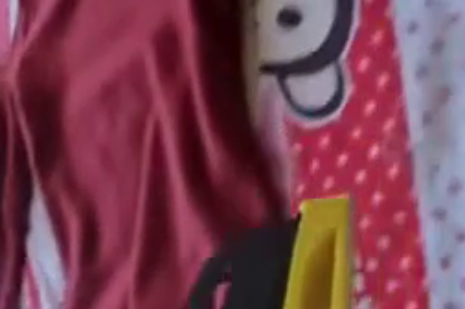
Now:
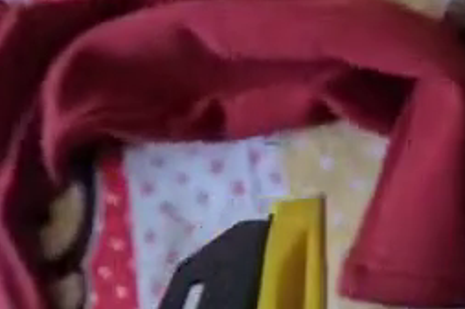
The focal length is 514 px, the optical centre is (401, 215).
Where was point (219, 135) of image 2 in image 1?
out of view
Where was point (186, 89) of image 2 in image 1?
out of view
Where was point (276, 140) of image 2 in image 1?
out of view
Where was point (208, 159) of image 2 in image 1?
out of view
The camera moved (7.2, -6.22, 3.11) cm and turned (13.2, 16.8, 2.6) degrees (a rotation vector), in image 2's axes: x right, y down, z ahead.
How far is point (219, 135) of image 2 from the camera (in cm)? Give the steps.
Match in image 1: out of view, so can't triangulate
Depth: about 32.4 cm
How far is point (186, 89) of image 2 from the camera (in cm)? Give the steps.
Match in image 1: out of view, so can't triangulate
Depth: about 31.1 cm
